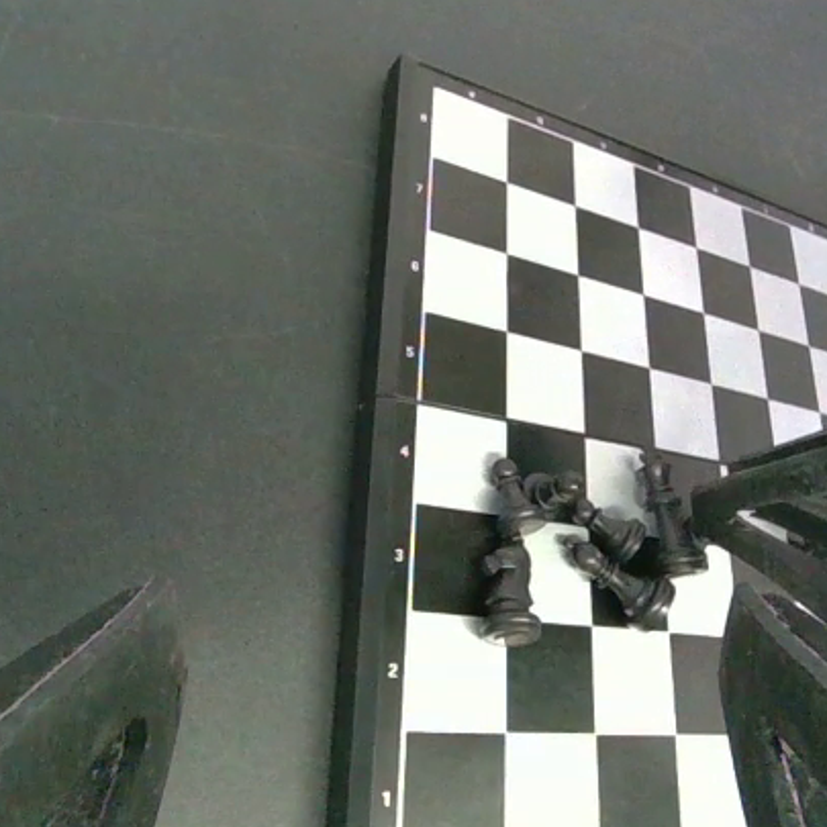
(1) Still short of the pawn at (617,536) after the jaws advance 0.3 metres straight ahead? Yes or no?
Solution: No.
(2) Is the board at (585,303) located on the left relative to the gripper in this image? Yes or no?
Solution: No.
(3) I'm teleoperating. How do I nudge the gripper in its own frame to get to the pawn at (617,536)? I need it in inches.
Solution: Move the gripper 2.0 inches to the right, 3.6 inches down and 5.4 inches forward.
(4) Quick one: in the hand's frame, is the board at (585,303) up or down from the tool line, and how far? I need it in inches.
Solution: Go 1.6 inches down.
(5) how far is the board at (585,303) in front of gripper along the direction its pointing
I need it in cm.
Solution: 21.0 centimetres from the fingertips.
